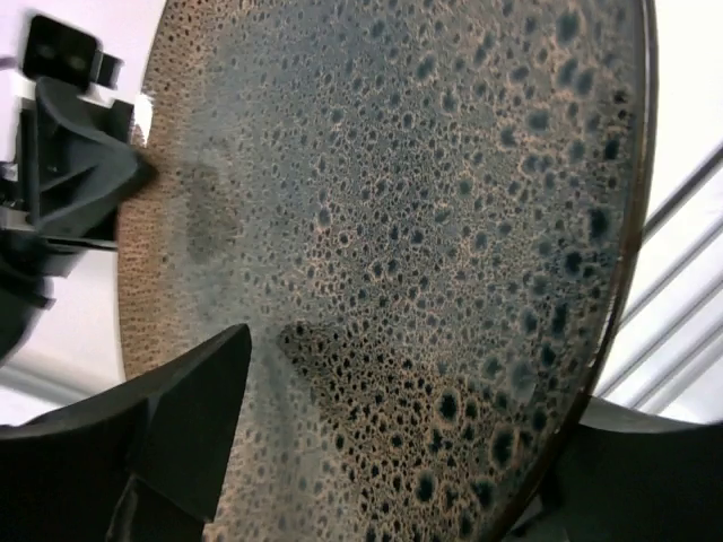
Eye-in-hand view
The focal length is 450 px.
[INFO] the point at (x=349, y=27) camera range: 14.4 cm.
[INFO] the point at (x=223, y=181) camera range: 19.4 cm.
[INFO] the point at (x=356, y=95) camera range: 14.1 cm.
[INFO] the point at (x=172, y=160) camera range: 21.6 cm.
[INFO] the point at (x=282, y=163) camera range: 16.9 cm.
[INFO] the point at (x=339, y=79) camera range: 14.7 cm.
